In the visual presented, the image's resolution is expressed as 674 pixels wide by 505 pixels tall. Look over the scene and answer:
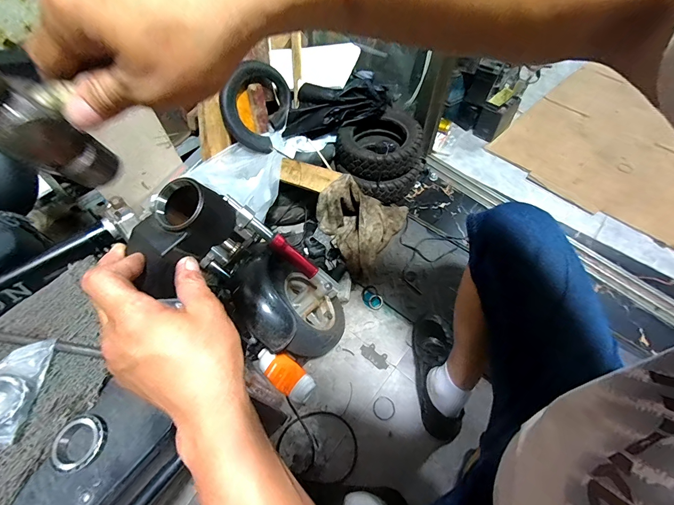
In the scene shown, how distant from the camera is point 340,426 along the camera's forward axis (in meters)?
0.769

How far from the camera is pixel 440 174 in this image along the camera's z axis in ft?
3.608

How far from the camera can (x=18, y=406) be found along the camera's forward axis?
28.2cm

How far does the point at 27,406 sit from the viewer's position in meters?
0.287

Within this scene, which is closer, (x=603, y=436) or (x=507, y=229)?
(x=603, y=436)

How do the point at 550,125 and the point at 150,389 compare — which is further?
the point at 550,125

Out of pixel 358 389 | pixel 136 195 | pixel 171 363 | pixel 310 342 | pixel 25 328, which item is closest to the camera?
pixel 171 363

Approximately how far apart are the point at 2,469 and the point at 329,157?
3.102 ft

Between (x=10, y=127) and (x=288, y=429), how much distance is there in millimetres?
758

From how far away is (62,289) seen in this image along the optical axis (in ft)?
1.180

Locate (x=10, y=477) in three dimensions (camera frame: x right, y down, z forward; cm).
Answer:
(-27.1, 18.6, 27.1)

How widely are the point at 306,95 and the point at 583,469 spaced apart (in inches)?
38.56

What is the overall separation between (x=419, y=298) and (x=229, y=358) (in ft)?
2.420

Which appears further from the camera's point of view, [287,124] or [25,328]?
[287,124]

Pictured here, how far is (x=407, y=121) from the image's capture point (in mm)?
994

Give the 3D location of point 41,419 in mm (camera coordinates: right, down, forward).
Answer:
(-263, 148, 290)

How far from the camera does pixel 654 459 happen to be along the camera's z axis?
0.683 ft

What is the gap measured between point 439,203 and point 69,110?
0.975 meters

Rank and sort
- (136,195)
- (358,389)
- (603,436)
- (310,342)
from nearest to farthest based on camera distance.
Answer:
(603,436), (310,342), (358,389), (136,195)

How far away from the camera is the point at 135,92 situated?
17.7cm

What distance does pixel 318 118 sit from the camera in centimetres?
96.5

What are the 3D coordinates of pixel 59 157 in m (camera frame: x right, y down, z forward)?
(-0.187, -0.064, 0.220)

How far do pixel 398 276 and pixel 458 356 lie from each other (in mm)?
337
